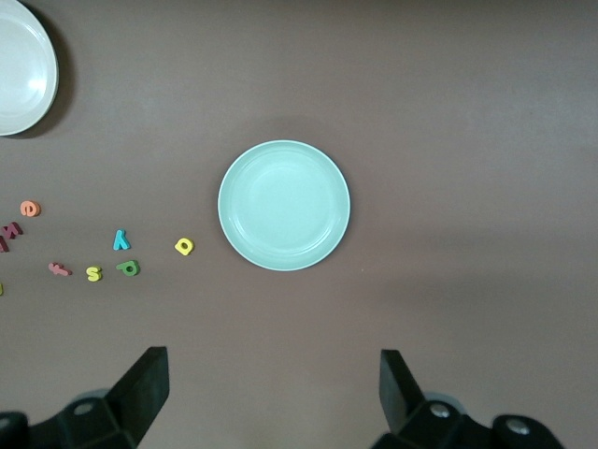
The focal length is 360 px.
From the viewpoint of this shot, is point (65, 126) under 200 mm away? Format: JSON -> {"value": false}
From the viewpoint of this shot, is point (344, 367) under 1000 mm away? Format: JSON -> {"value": true}
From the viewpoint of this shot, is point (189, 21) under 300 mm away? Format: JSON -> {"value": false}
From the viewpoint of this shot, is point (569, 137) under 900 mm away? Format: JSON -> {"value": true}
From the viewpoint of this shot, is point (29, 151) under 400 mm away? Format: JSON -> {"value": false}
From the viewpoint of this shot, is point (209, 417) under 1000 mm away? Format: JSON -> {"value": true}
